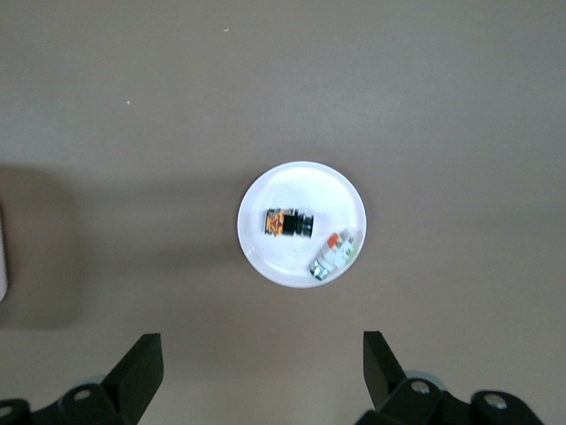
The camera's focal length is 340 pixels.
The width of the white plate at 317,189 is nineteen centimetres.
